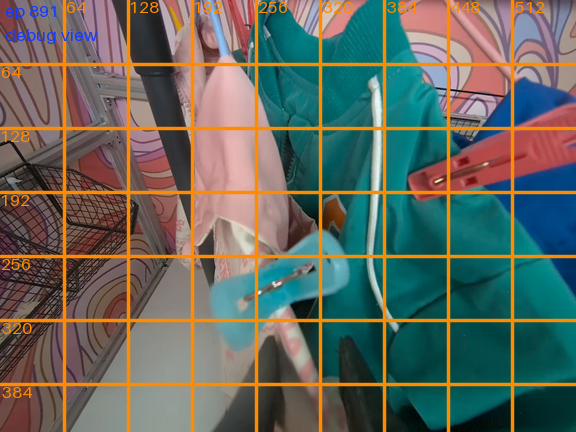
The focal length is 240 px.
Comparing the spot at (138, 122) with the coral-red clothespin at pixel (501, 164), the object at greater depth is the spot at (138, 122).
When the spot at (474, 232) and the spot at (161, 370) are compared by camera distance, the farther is the spot at (161, 370).
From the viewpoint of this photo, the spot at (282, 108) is 20.2cm away.
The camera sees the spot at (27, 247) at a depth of 41.6cm.
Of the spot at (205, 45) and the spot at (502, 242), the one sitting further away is the spot at (205, 45).
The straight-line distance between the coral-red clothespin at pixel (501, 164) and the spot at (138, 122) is 65.5cm.
